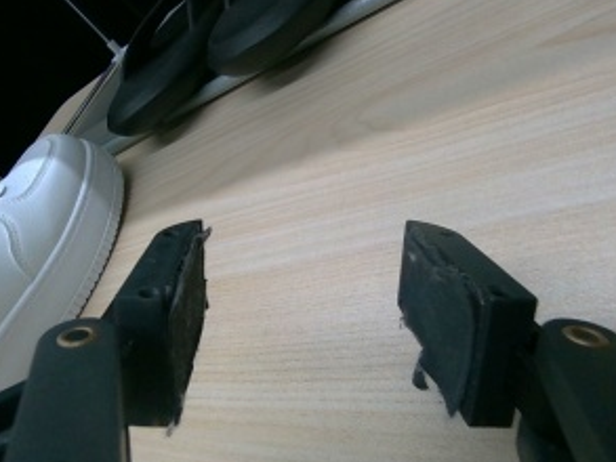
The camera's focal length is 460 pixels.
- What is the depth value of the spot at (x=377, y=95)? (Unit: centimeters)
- 19.8 centimeters.
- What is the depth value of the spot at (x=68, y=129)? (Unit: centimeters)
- 51.3 centimeters.
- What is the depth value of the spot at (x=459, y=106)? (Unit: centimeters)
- 16.6 centimeters.
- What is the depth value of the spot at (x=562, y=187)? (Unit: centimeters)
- 12.6 centimeters.
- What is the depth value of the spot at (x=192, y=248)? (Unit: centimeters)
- 9.2 centimeters.
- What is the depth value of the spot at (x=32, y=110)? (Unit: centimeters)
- 140.9 centimeters.
